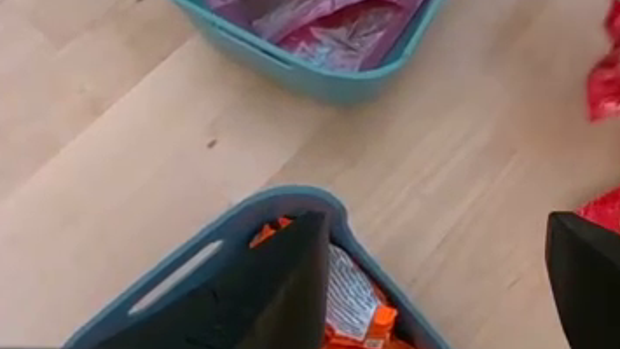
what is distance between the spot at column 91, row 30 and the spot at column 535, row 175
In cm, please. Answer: Roughly 27.5 centimetres.
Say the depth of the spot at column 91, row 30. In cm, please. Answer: Roughly 34.6 centimetres.
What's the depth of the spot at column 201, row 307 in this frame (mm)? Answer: Roughly 70 millimetres.
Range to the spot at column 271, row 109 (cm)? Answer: Roughly 33.4 centimetres.
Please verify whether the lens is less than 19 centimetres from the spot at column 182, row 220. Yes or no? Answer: No.
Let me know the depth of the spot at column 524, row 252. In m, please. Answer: Roughly 0.314 metres.
